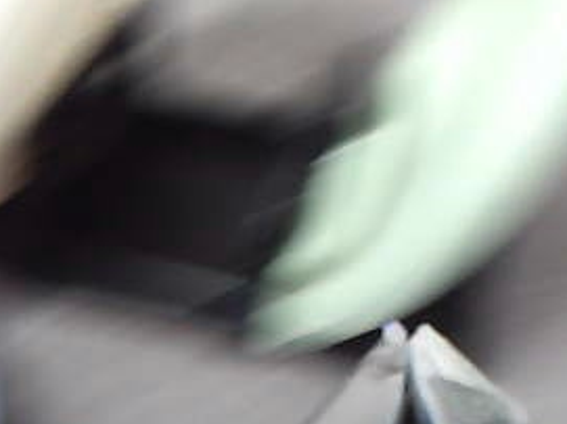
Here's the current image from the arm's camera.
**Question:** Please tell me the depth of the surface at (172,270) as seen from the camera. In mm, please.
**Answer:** about 396 mm

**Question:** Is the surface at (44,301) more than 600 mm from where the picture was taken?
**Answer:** no

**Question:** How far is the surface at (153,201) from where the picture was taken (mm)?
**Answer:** about 424 mm

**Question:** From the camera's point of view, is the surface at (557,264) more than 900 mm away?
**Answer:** no

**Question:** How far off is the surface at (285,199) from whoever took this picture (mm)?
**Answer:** about 383 mm

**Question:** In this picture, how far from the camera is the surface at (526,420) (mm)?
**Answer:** about 340 mm

